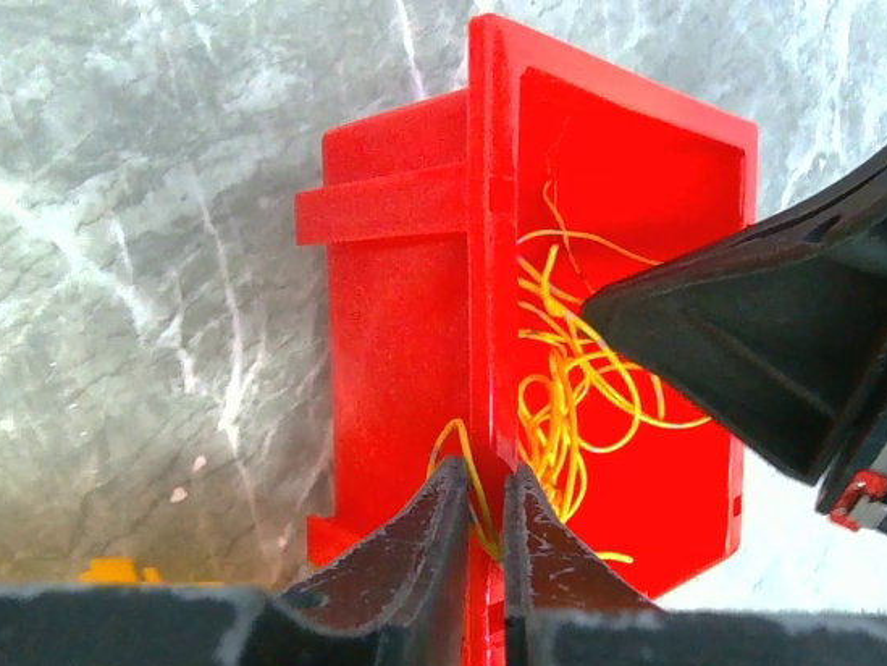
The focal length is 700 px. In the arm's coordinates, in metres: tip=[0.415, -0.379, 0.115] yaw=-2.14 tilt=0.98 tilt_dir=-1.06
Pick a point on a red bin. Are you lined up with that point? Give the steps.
Red bin: pixel (424, 206)
Where the gripper would land if lowered vertically: (395, 447)
Gap right in the image ≈ -0.006 m (as if seen from straight overhead; perspective puts the point's pixel right of the landing spot)
Gap up in the image ≈ 0.059 m
Image right, in the arm's axes = (cos(yaw), sin(yaw)) = (cos(-2.14), sin(-2.14)) = (-0.539, -0.842)
Image up, in the arm's axes = (-sin(yaw), cos(yaw)) = (0.842, -0.539)
Move = gap right · image right + gap up · image up = -0.006 · (-0.539, -0.842) + 0.059 · (0.842, -0.539) = (0.053, -0.027) m
Target = tip + move = (0.415, -0.379) + (0.053, -0.027) = (0.468, -0.406) m
Distance to move = √(0.053² + (-0.027)²) = 0.059 m
Lined up (within 0.02 m)? 0.059 ≥ 0.02, so no
